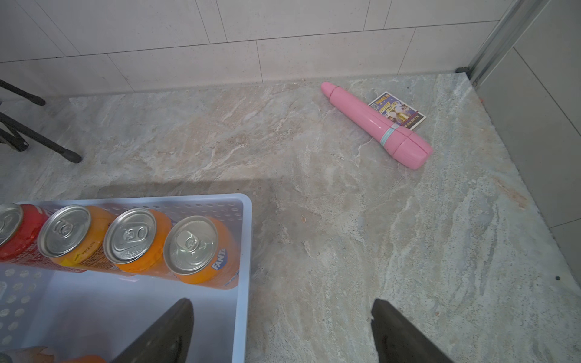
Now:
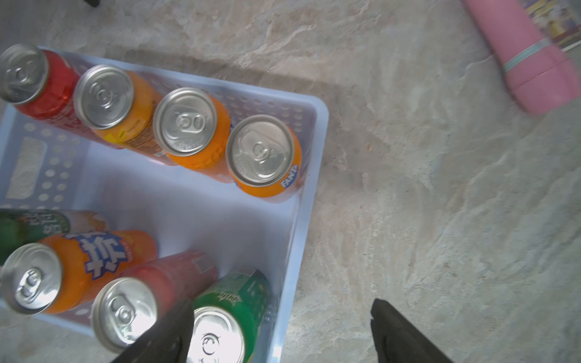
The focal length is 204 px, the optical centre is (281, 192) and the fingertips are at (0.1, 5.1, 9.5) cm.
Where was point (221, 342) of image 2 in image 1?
out of view
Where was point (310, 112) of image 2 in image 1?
[240, 204]
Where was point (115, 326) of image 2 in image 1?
out of view
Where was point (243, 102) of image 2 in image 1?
[188, 208]
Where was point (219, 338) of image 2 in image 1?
out of view
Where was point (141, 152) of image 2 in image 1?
[98, 268]
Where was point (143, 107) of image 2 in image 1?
[99, 231]
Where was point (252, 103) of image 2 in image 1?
[195, 207]
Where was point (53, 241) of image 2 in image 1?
out of view
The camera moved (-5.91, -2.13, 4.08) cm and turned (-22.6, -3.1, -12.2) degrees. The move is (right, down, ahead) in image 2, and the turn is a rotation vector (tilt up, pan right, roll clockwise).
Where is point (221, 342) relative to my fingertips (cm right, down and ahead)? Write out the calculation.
In image 1: out of view, so can't triangulate
Depth by eye ≈ 15.3 cm
Right of the camera ≈ -4.5 cm
Down from the camera ≈ 10.5 cm
Offset = (right, down, depth) - fingertips = (-4.5, 10.5, 15.3) - (0.1, 5.1, 9.5) = (-4.6, 5.4, 5.8) cm
Between the fingers? no
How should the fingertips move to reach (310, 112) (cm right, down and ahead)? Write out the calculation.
In image 1: (240, 204)
Lens distortion: small
Corrected for the turn = (240, 204) rotated by (22.6, 3.1, 12.2) degrees = (256, 113)
Shift in x = 256 - 310 = -54 px
Pixels from centre = 256 - 281 = -25 px
Depth = (focal length * move right - pixels from centre * move ahead) / shift = (204 * (-5.91) - (-25) * 4.08) / (-54) = (-1205.64 - (-102)) / (-54) = -1103.64 / (-54) = 20.4 cm
Right of the camera ≈ 2.9 cm
Down from the camera ≈ -7.5 cm
Offset = (right, down, depth) - fingertips = (2.9, -7.5, 20.4) - (0.1, 5.1, 9.5) = (2.8, -12.6, 10.9) cm
Between the fingers? no
